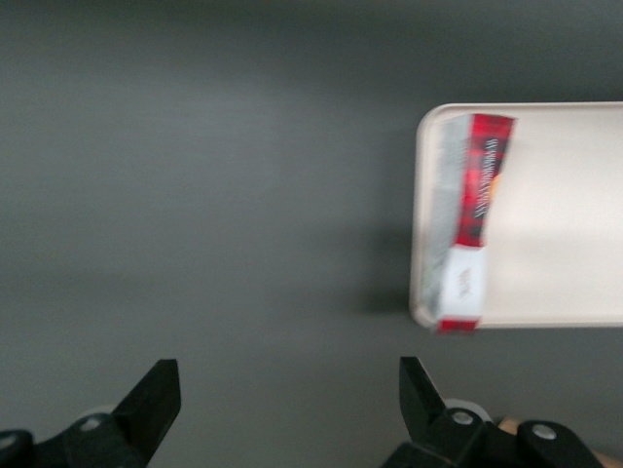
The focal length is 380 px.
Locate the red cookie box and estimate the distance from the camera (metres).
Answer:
[471, 219], 0.370 metres

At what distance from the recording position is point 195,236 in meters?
0.452

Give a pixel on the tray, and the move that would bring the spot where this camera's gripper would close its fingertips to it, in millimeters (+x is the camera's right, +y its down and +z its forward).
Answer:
[565,215], offset (310, -80, 281)

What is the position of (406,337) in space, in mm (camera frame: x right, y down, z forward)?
(118, 126, 481)

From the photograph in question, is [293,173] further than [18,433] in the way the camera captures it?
Yes

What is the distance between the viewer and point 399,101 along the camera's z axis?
1.377 ft

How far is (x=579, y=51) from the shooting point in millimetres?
407

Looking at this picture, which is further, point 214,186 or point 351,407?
point 351,407

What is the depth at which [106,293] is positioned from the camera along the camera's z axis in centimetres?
46.9

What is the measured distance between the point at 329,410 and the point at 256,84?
41.8 cm

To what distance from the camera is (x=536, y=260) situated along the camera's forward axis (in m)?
0.457

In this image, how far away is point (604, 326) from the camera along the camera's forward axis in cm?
47.5

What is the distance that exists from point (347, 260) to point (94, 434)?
0.374 meters

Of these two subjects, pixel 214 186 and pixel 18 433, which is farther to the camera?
pixel 214 186

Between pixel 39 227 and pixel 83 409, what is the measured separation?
25.0 centimetres

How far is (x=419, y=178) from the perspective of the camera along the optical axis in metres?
0.438

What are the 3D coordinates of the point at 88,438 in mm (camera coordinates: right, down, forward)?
(-59, 52, 98)

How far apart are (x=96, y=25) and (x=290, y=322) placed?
398 millimetres

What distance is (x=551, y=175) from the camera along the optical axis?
43.4cm
